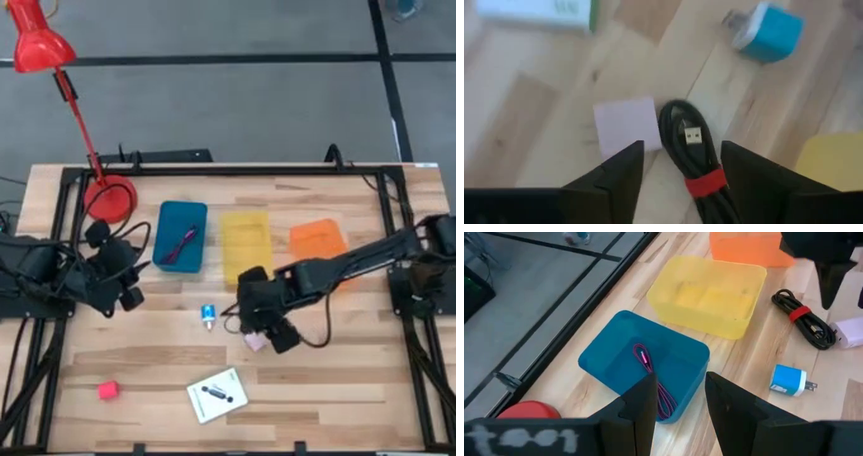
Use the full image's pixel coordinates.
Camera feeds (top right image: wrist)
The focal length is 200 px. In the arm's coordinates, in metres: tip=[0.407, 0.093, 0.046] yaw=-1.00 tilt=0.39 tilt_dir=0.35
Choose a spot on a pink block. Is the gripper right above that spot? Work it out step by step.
Pink block: pixel (627, 125)
Spot straight below the gripper: (672, 138)
Gap right in the image ≈ -0.033 m
Gap up in the image ≈ 0.011 m
Image right, in the arm's axes = (cos(yaw), sin(yaw)) = (cos(-1.00), sin(-1.00)) = (0.540, -0.841)
Image up, in the arm's axes = (-sin(yaw), cos(yaw)) = (0.841, 0.540)
Move = gap right * image right + gap up * image up = -0.033 * (0.540, -0.841) + 0.011 * (0.841, 0.540) = (-0.009, 0.034) m
Goal = tip + move = (0.407, 0.093) + (-0.009, 0.034) = (0.398, 0.127) m
Length of the move = sqrt((-0.009)^2 + 0.034^2) = 0.035 m
Lined up (within 0.02 m)? 0.035 >= 0.02, so no
